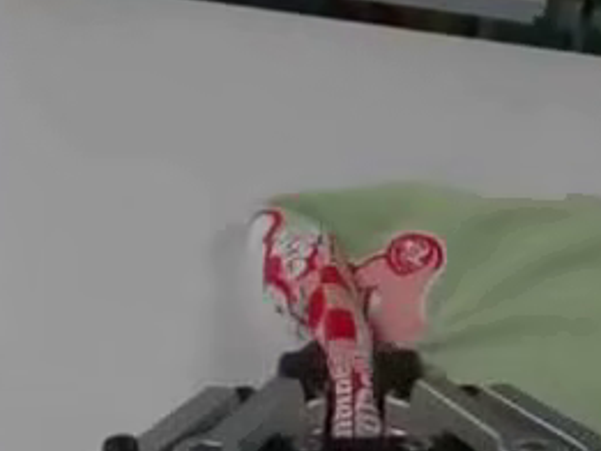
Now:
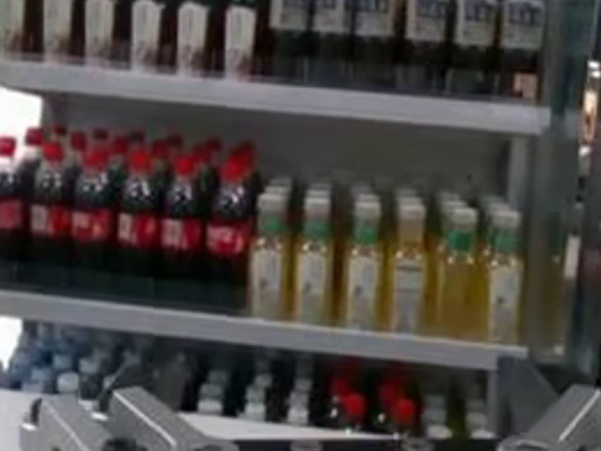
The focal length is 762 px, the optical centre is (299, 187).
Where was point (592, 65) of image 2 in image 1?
out of view
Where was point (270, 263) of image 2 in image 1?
out of view
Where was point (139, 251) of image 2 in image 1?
out of view
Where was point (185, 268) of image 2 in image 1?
out of view
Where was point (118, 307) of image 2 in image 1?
out of view
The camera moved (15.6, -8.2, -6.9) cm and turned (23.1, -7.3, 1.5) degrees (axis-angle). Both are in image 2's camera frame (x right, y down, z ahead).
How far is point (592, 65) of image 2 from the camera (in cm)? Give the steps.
Match in image 1: out of view, so can't triangulate
Estimated depth ≈ 102.7 cm
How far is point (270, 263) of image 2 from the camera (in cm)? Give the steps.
Match in image 1: out of view, so can't triangulate
Estimated depth ≈ 117.5 cm
